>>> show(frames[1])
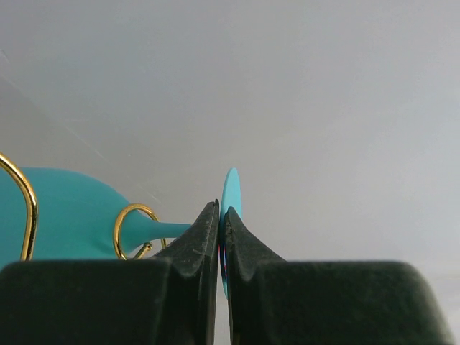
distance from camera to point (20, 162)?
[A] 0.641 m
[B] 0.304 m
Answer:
B
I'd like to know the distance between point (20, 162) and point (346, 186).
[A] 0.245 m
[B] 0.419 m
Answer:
B
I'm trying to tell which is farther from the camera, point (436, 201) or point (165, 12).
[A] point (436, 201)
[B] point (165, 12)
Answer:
A
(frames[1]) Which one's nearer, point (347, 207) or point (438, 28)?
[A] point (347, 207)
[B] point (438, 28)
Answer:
B
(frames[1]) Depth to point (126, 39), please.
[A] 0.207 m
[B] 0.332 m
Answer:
A
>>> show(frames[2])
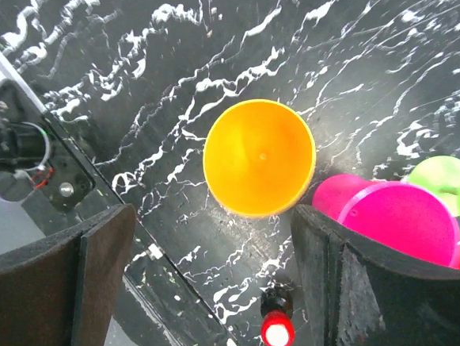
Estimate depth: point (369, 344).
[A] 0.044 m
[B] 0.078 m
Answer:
B
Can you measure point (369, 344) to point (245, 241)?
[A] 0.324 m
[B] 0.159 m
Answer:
A
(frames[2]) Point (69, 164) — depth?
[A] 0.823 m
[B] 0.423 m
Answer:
B
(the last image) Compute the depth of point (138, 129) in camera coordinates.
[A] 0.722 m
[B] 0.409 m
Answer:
B
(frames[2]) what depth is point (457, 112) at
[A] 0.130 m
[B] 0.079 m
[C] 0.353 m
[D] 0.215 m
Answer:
C
